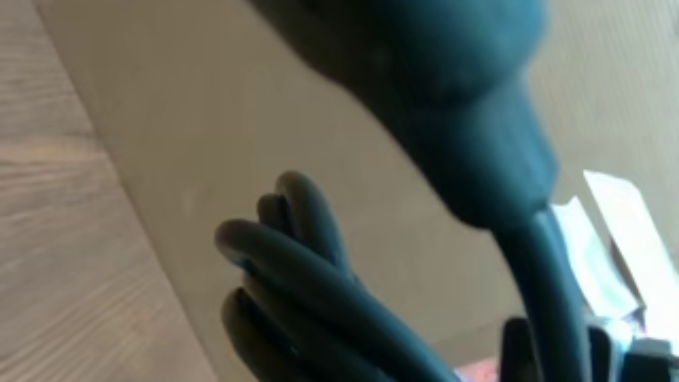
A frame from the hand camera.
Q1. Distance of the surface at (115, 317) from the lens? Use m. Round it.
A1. Approx. 0.74 m.

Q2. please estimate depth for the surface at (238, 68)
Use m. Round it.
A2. Approx. 0.83 m.

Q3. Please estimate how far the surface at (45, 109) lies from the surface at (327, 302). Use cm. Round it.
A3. Approx. 77 cm.

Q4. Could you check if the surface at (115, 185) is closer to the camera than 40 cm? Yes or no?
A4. No.

